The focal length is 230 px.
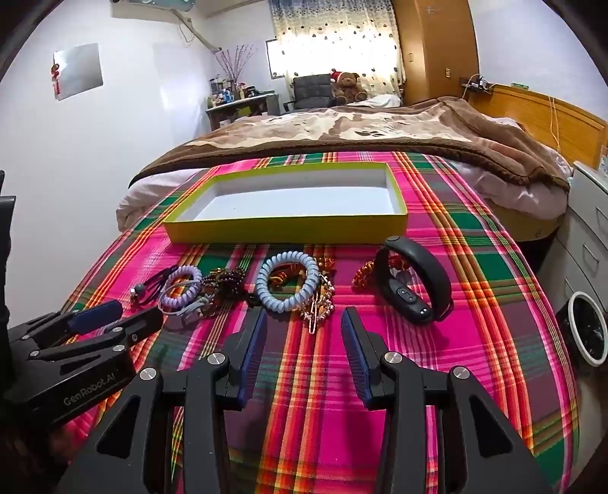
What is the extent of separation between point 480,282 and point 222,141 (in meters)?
1.013

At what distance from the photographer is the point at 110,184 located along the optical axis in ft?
3.566

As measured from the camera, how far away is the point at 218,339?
6.29 inches

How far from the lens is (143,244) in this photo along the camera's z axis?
0.941 ft

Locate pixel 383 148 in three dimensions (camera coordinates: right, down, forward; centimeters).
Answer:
(21.1, -27.7, 53.4)

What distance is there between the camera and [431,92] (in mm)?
1356

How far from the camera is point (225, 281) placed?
18.1 cm

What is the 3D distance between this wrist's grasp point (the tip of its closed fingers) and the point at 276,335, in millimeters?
41

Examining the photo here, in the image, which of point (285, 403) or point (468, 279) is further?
point (468, 279)

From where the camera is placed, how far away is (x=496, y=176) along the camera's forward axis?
462 mm

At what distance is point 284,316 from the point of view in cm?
17.1

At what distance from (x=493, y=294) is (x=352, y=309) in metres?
0.143

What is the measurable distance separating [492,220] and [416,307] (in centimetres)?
19.0

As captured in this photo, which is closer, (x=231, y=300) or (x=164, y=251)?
(x=231, y=300)

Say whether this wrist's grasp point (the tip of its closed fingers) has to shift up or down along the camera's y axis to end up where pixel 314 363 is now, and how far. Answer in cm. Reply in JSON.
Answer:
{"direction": "down", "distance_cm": 3.2}

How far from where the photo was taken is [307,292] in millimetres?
168

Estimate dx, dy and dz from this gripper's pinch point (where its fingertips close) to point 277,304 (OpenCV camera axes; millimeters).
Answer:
(-19, 0, 40)

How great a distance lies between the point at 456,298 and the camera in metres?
0.156

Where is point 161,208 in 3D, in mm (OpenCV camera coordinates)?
(-267, -90, 380)

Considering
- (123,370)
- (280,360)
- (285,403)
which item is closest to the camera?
(123,370)

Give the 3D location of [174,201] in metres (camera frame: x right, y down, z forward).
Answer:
(-0.245, -0.103, 0.392)

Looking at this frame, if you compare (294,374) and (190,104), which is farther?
(190,104)

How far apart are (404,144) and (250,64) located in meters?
2.608

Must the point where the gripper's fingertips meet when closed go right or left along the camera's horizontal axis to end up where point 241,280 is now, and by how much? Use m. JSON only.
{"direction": "left", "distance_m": 0.052}

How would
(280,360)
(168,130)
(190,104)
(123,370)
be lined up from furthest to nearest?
1. (190,104)
2. (168,130)
3. (280,360)
4. (123,370)

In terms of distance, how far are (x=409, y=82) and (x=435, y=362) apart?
8.590ft

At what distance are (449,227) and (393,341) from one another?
15.6 centimetres
